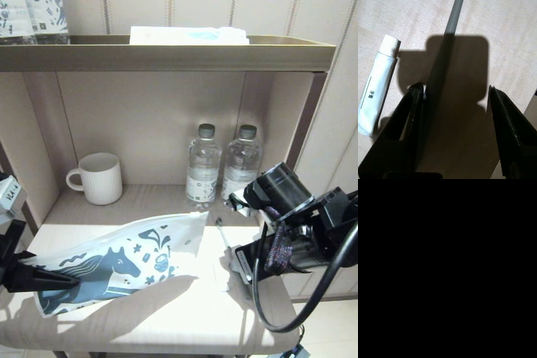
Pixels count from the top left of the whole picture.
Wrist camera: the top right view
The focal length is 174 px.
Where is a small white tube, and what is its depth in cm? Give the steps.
Position in the image: (376, 88)
Endpoints: (362, 134), (393, 37)
Size in the image = sqrt((393 - 362)^2 + (134 - 37)^2) = 102 px
Actual size: about 7.3 cm
Distance from the camera = focal length * actual size / size in the image = 174 * 7.3 / 102 = 12.5 cm
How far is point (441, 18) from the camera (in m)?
0.120
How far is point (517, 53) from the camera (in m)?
0.128
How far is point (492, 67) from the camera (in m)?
0.128
